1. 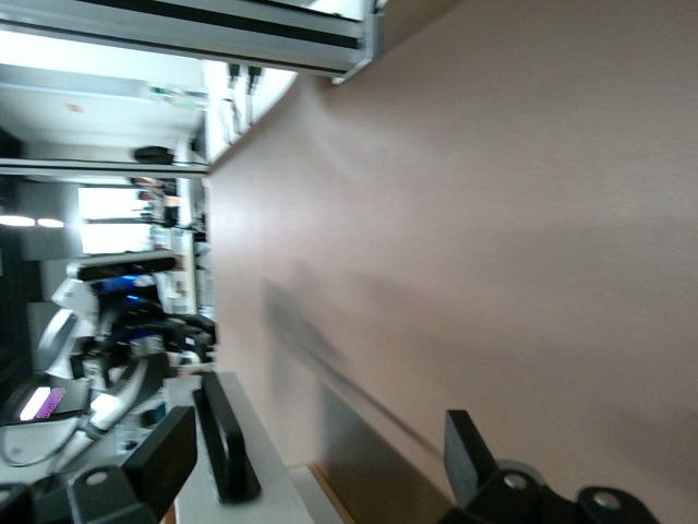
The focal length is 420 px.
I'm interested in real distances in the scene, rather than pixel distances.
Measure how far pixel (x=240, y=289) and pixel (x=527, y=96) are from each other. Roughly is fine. Roughly 88 cm in a straight line.
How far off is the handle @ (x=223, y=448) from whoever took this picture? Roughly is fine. Somewhere near 30 cm.
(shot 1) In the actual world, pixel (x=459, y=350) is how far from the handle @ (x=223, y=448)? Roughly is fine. The distance is about 18 cm.
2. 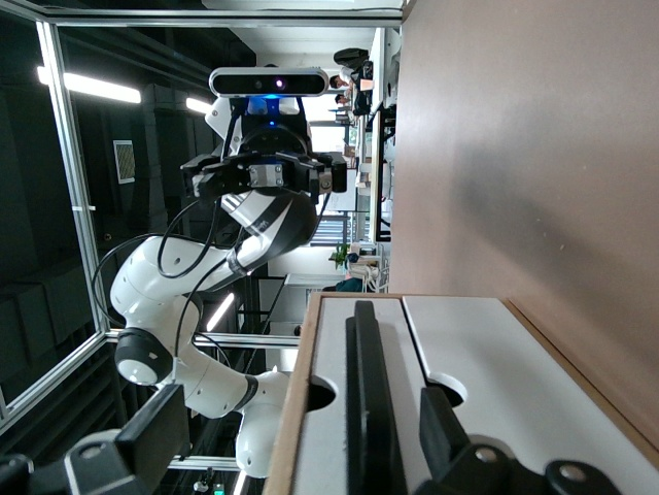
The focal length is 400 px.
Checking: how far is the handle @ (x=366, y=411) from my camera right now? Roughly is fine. Approximately 19 cm.
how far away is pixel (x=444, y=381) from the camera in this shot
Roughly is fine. The depth is 27 cm.
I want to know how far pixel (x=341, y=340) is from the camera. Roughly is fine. That's 32 cm.
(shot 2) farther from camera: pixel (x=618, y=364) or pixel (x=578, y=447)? Pixel (x=618, y=364) sits farther back.
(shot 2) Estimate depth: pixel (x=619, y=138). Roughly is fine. I'd estimate 25 cm.
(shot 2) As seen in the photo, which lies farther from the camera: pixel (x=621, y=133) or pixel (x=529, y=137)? Pixel (x=529, y=137) is the farther one.
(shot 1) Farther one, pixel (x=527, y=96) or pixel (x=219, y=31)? Pixel (x=219, y=31) is deeper.
